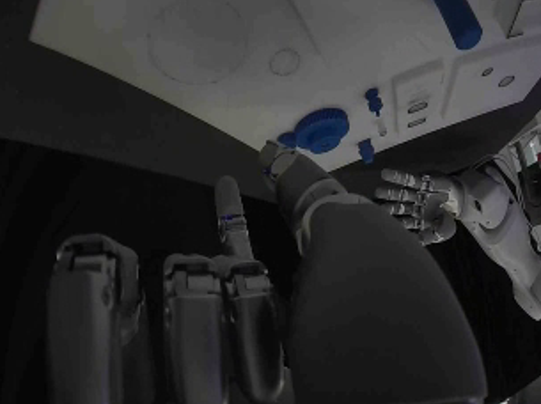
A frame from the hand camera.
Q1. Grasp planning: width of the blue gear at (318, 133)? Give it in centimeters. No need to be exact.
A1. 6

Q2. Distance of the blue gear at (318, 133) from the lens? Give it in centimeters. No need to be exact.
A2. 24

